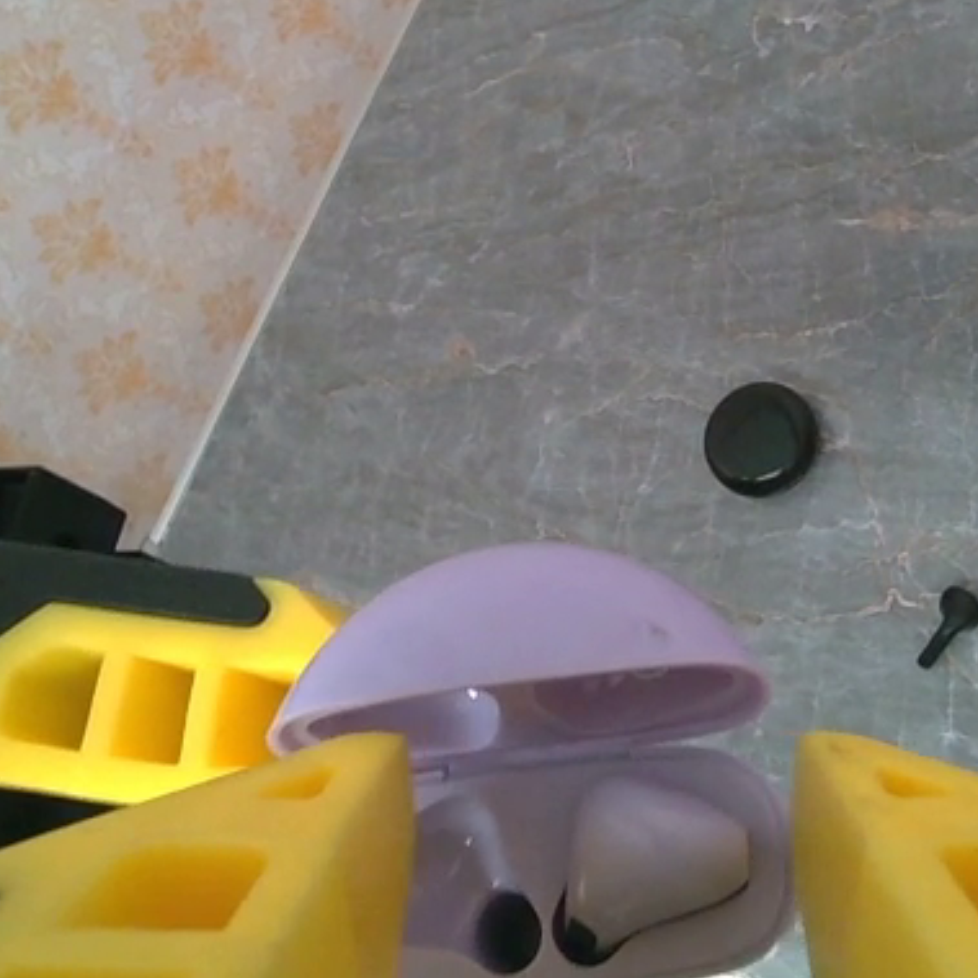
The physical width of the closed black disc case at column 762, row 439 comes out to 49 mm.
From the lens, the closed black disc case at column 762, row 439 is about 417 mm away.
